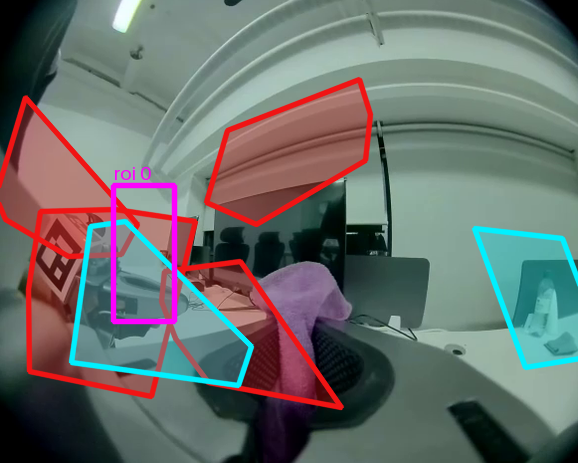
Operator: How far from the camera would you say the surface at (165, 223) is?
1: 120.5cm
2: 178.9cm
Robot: 2
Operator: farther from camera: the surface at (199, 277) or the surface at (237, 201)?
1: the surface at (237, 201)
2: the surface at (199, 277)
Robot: 2
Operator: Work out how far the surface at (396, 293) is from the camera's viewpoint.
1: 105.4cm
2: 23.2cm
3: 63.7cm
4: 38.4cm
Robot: 4
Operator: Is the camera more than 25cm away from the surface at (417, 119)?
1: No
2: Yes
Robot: 2
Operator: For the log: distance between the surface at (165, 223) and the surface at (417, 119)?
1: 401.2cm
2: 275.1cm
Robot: 2
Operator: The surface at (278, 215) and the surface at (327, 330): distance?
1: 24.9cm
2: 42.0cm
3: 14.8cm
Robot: 2
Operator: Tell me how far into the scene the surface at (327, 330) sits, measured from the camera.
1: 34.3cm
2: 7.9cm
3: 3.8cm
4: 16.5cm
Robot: 2
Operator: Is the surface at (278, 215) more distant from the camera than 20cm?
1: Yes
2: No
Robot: 1
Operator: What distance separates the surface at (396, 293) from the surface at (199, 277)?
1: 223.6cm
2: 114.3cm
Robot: 2
